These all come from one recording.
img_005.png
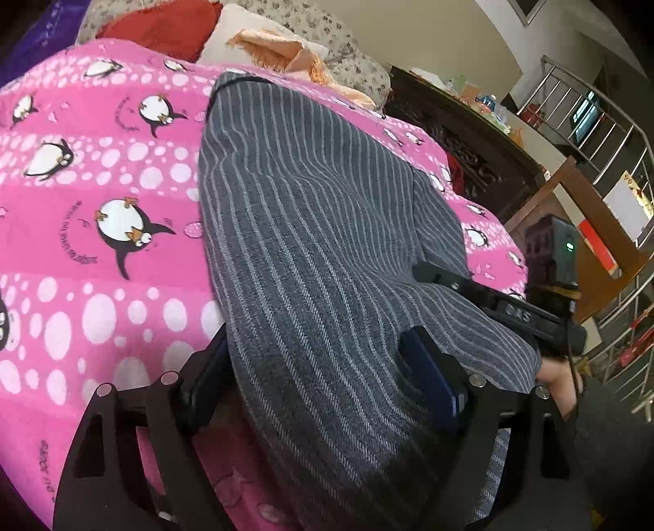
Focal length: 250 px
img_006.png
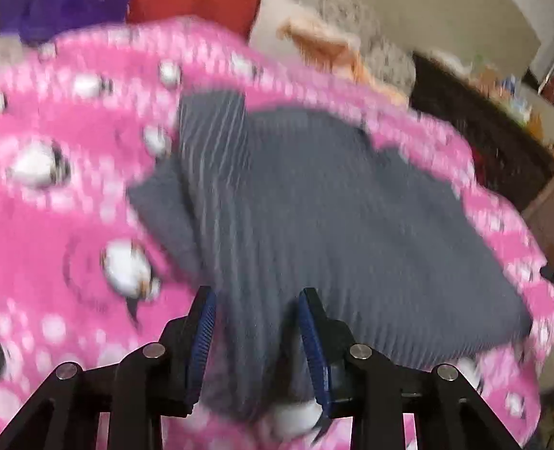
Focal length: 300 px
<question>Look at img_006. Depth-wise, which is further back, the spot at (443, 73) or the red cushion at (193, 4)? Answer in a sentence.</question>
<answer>Checking the spot at (443, 73) against the red cushion at (193, 4), the farther from the camera turns out to be the spot at (443, 73).</answer>
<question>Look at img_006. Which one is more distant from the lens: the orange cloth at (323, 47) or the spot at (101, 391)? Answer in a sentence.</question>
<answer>Of the two, the orange cloth at (323, 47) and the spot at (101, 391), the farther is the orange cloth at (323, 47).</answer>
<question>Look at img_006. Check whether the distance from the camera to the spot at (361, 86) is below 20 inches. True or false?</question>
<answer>false</answer>
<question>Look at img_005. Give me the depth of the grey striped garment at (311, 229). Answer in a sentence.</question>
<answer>Looking through the camera, the grey striped garment at (311, 229) is about 4.8 inches away.</answer>
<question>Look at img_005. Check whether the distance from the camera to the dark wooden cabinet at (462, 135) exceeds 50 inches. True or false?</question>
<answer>false</answer>
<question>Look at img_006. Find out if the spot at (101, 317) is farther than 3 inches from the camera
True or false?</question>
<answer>true</answer>
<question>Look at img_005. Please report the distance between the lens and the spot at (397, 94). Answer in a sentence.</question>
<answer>Seen from the camera, the spot at (397, 94) lies at a depth of 40.9 inches.</answer>
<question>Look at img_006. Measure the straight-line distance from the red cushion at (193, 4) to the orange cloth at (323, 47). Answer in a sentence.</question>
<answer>The orange cloth at (323, 47) lies at a distance from the red cushion at (193, 4) of about 16.2 inches.</answer>
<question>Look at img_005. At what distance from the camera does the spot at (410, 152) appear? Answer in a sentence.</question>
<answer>The spot at (410, 152) appears at a camera distance of 16.4 inches.</answer>
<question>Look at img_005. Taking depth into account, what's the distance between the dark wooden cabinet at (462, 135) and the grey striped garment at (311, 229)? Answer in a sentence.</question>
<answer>The 3D distance between the dark wooden cabinet at (462, 135) and the grey striped garment at (311, 229) comes to 39.0 inches.</answer>
